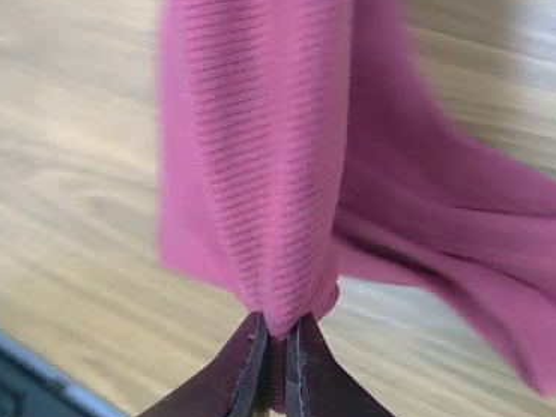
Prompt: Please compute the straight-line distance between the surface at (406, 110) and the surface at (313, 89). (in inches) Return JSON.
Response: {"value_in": 3.9}

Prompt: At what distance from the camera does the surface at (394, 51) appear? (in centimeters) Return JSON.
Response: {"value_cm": 21.7}

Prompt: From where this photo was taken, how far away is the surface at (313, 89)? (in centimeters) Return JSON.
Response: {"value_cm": 12.7}

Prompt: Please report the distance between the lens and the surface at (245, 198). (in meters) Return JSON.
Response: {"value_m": 0.132}

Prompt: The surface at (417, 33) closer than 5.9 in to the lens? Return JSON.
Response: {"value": false}

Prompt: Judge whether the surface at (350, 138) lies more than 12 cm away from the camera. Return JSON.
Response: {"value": true}

